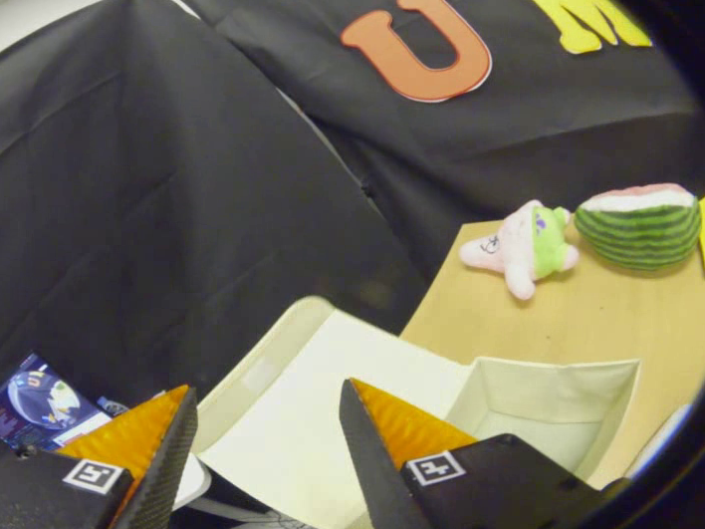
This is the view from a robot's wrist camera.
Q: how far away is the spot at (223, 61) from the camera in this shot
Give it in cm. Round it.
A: 71 cm
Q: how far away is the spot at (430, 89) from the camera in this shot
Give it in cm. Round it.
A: 64 cm
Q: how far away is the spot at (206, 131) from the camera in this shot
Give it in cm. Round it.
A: 74 cm
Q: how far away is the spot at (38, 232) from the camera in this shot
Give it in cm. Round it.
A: 53 cm
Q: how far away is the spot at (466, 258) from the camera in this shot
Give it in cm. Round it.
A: 72 cm
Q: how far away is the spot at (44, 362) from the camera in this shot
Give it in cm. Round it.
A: 45 cm
